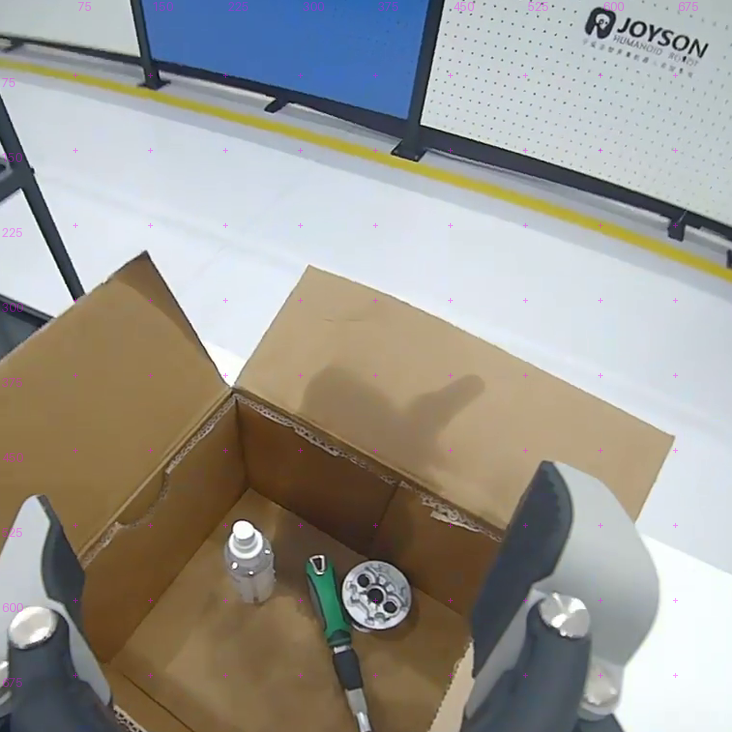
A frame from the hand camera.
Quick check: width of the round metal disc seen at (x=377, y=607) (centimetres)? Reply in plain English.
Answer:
The physical width of the round metal disc seen at (x=377, y=607) comes out to 5.8 centimetres.
